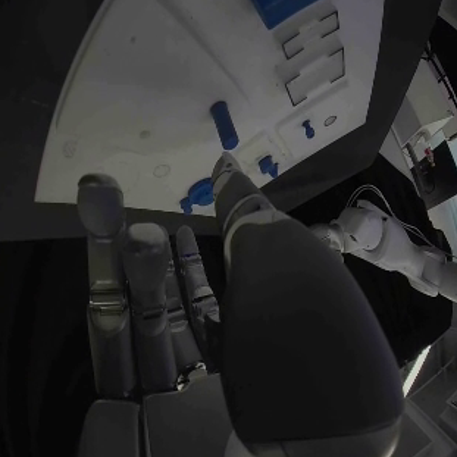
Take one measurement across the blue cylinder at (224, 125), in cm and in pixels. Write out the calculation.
Actual size ≈ 3.9 cm
Edge pixels: (217, 104), (233, 149)
Size in the image = √((233 − 217)² + (149 − 104)²) = 48 px
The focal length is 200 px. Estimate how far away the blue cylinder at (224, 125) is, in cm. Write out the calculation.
Distance = focal length × actual size ÷ size in the image = 200 × 3.9 ÷ 48 = 16.2 cm
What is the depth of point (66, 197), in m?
0.167
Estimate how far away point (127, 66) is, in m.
0.093
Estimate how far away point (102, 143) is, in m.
0.135
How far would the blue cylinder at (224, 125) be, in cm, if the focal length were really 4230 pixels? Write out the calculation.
Distance = focal length × actual size ÷ size in the image = 4230 × 3.9 ÷ 48 = 343.7 cm
